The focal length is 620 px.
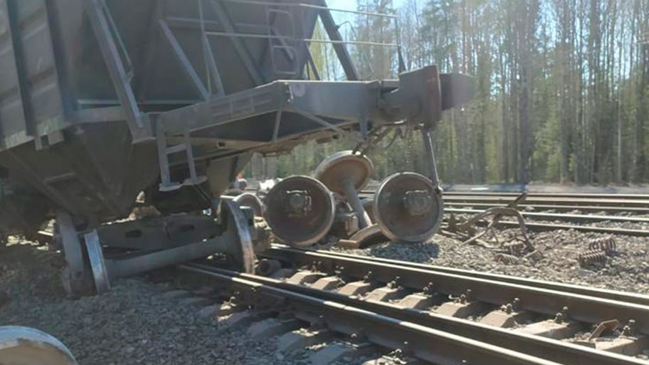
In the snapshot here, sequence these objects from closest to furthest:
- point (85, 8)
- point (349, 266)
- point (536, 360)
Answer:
1. point (536, 360)
2. point (85, 8)
3. point (349, 266)

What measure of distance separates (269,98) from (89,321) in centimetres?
252

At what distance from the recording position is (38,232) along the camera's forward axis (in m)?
9.27

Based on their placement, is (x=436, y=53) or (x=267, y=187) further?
(x=436, y=53)

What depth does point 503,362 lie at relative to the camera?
3.57m

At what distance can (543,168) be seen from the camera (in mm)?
38020

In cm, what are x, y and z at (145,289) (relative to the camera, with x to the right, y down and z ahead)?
(-182, 110, 626)

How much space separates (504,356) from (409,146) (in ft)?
118

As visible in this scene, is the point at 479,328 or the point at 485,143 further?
the point at 485,143

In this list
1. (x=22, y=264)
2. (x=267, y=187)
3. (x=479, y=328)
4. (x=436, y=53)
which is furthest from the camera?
(x=436, y=53)

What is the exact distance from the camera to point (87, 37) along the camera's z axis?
5.81 meters

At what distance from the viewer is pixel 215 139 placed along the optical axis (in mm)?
6444

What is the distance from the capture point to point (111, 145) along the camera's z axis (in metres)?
6.17

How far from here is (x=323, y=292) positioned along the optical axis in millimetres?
5417

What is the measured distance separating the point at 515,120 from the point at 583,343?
35248 millimetres

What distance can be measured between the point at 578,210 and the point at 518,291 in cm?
768

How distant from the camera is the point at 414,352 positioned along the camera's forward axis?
409 centimetres

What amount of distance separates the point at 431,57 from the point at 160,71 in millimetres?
36111

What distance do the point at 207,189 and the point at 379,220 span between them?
2406mm

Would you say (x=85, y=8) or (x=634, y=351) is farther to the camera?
(x=85, y=8)

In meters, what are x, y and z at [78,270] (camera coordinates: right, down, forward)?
(-2.51, 0.90, 6.25)

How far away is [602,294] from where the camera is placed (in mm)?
4750

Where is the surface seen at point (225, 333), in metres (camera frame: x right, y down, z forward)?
(-0.79, 1.20, 4.86)
